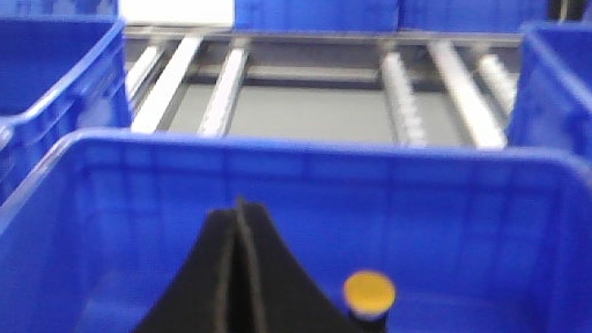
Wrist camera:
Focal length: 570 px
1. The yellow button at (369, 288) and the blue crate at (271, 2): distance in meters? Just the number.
1.131
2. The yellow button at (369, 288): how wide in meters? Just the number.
0.037
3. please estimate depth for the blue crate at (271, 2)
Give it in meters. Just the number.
1.503
